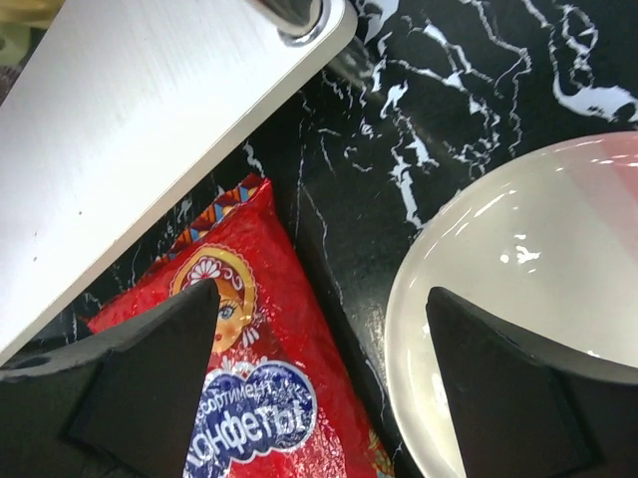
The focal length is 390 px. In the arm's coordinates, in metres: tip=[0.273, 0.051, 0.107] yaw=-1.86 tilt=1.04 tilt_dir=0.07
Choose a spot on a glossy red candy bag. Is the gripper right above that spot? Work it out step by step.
Glossy red candy bag: pixel (280, 413)
Spot straight below the gripper: (393, 285)
Offset right in the picture ≈ -0.059 m
Offset up in the picture ≈ -0.072 m
Picture right, in the arm's axes = (cos(yaw), sin(yaw)) = (cos(-1.86), sin(-1.86)) = (-0.285, -0.958)
Picture up, in the arm's axes = (-sin(yaw), cos(yaw)) = (0.958, -0.285)
Move = offset right · picture right + offset up · picture up = -0.059 · (-0.285, -0.958) + (-0.072) · (0.958, -0.285) = (-0.052, 0.077) m
New position = tip + move = (0.273, 0.051) + (-0.052, 0.077) = (0.221, 0.128) m
Distance to move = √((-0.052)² + 0.077²) = 0.093 m
Lined up (within 0.02 m)? 0.093 ≥ 0.02, so no
